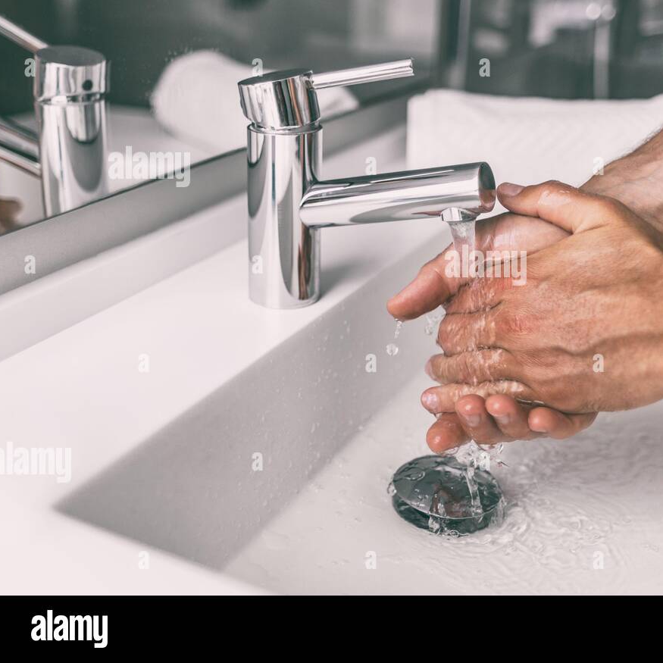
Query: Is the camera more than 400 millimeters away from the sink basin near (564, 496)?
Result: yes
Query: At what distance from the camera does the metal drain stopper appear?
Result: 820 millimeters
Query: In this picture, how far from the camera is pixel (243, 448)?
Result: 791 millimeters
Query: Please report the distance between the lens and the chrome faucet near (328, 200).
Result: 809 millimeters
